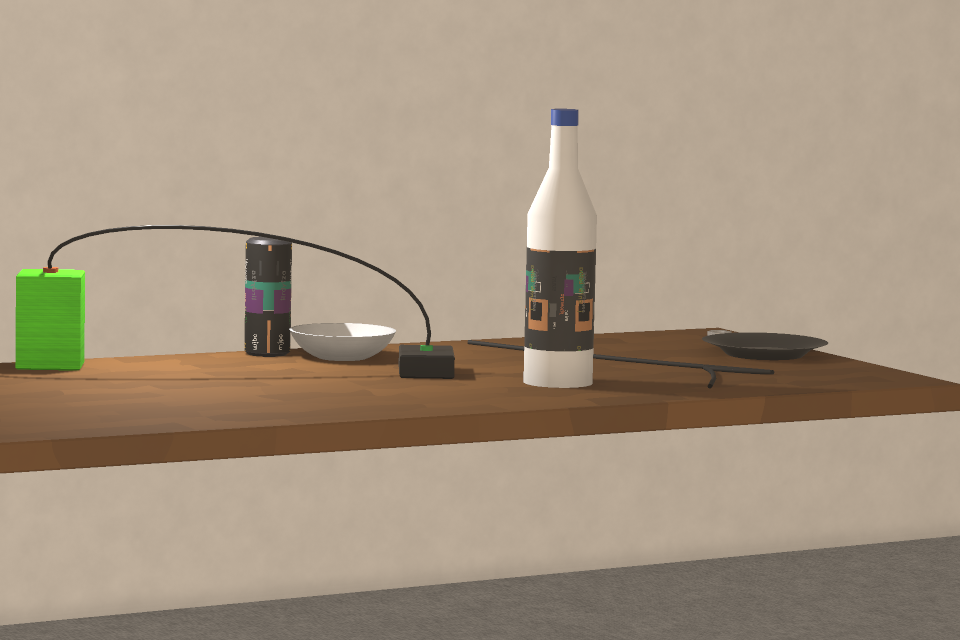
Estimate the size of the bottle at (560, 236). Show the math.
Real size ≈ 30.3 cm
Edges: (557, 387), (564, 109)
Size in pixels = √((564 − 557)² + (387 − 109)²) = 278 px
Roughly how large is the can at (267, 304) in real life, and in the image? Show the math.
Real size ≈ 13.6 cm
Edges: (267, 356), (268, 238)
Size in pixels = √((268 − 267)² + (356 − 238)²) = 118 px
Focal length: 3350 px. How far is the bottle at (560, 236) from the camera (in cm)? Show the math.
Distance = focal length × real size ÷ size in pixels = 3350 × 30.3 ÷ 278 = 365.1 cm
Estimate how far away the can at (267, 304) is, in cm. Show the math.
Distance = focal length × real size ÷ size in pixels = 3350 × 13.6 ÷ 118 = 386.1 cm
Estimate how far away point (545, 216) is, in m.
3.63
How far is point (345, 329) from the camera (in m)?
3.90
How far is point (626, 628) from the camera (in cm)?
617.4
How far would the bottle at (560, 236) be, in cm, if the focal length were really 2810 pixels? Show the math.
Distance = focal length × real size ÷ size in pixels = 2810 × 30.3 ÷ 278 = 306.3 cm
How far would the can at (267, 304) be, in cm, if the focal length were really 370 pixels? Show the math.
Distance = focal length × real size ÷ size in pixels = 370 × 13.6 ÷ 118 = 42.6 cm
